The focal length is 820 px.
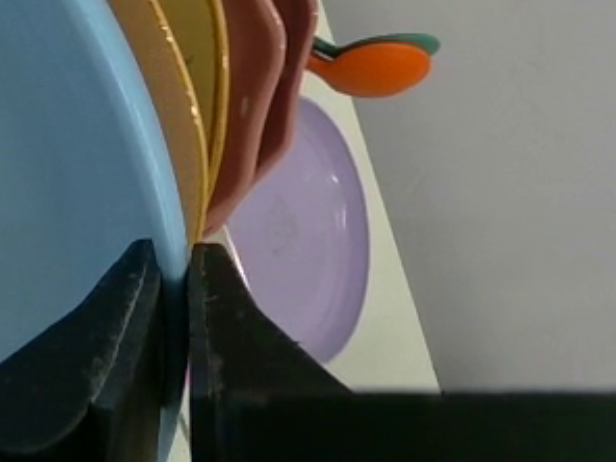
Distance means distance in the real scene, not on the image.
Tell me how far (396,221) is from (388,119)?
11.1 cm

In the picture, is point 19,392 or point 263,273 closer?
point 19,392

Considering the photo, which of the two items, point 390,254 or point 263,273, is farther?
point 390,254

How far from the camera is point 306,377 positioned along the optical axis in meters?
0.086

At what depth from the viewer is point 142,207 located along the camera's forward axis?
5.43 inches

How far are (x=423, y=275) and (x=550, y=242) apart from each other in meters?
0.136

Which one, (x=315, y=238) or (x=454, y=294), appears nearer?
(x=315, y=238)

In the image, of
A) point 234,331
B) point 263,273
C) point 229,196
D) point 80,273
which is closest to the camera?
point 234,331

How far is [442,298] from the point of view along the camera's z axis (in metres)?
0.877

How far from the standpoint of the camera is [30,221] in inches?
6.06

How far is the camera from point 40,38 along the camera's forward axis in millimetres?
134

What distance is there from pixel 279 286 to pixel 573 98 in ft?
1.050

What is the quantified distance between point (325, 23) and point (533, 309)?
0.352 m

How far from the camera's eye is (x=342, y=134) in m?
0.692

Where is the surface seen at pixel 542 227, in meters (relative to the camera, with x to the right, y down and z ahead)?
(0.218, -0.005, 0.797)

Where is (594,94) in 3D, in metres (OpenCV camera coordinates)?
(0.243, -0.118, 0.720)

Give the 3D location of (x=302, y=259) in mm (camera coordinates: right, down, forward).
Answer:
(-5, 21, 637)

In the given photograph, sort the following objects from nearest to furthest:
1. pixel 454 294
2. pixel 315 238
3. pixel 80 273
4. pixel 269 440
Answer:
1. pixel 269 440
2. pixel 80 273
3. pixel 315 238
4. pixel 454 294

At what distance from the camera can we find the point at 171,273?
13.0 cm

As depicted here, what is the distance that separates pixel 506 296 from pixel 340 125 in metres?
0.260

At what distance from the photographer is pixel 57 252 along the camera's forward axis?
15.4 cm

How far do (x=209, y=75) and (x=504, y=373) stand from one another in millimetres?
748

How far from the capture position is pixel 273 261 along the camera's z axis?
60.1cm
